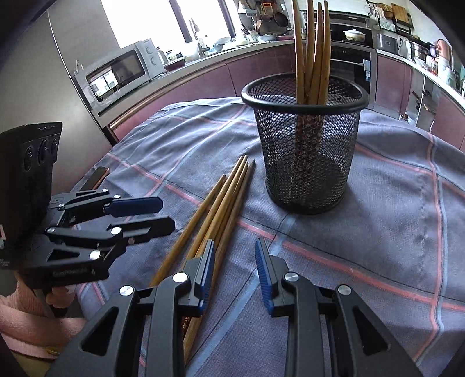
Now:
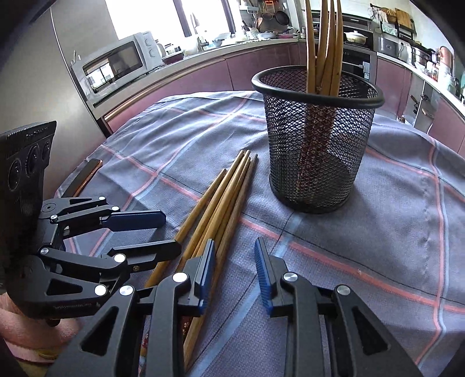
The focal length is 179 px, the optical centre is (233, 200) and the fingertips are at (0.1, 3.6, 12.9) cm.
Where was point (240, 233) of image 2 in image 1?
[237, 234]
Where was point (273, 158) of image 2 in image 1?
[267, 164]
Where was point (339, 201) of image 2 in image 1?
[331, 202]
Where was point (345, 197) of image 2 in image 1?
[337, 197]
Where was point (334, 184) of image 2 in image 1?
[326, 185]
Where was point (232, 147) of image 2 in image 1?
[231, 153]
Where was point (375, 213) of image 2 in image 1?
[369, 212]
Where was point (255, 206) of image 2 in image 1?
[252, 209]
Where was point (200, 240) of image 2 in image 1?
[201, 243]
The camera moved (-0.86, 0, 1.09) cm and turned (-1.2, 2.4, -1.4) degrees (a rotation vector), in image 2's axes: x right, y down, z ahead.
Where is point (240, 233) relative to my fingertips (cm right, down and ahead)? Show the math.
In image 1: (237, 234)
Lens distortion: small
With the camera's turn undone = (237, 234) rotated by (1.2, -2.4, 1.4) degrees = (229, 230)
Shift in x = 229 - 240 = -11 px
Pixels from centre = 229 - 233 = -4 px
Depth = (focal length · move right - pixels from centre · move ahead) / shift = (179 · (-0.86) - (-4) · 1.09) / (-11) = (-153.94 - (-4.36)) / (-11) = -149.58 / (-11) = 13.6 cm
Right of the camera = (x - centre x) · depth / focal length = (240 - 233) · 13.6 / 179 = 0.5 cm
Down from the camera = (y - centre y) · depth / focal length = (233 - 200) · 13.6 / 179 = 2.5 cm
Offset = (right, down, depth) - fingertips = (0.5, 2.5, 13.6) - (0.1, 3.6, 12.9) = (0.4, -1.1, 0.7) cm
Between the fingers? maybe
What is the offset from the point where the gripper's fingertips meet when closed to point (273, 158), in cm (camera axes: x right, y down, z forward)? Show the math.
In image 1: (267, 164)
Lens distortion: small
With the camera's turn undone = (267, 164) rotated by (1.2, -2.4, 1.4) degrees = (260, 161)
Shift in x = 260 - 273 = -13 px
Pixels from centre = 260 - 233 = 27 px
Depth = (focal length · move right - pixels from centre · move ahead) / shift = (179 · (-0.86) - 27 · 1.09) / (-13) = (-153.94 - 29.43) / (-13) = -183.37 / (-13) = 14.1 cm
Right of the camera ≈ 3.2 cm
Down from the camera ≈ -3.5 cm
Offset = (right, down, depth) - fingertips = (3.2, -3.5, 14.1) - (0.1, 3.6, 12.9) = (3.1, -7.1, 1.2) cm
Between the fingers? no
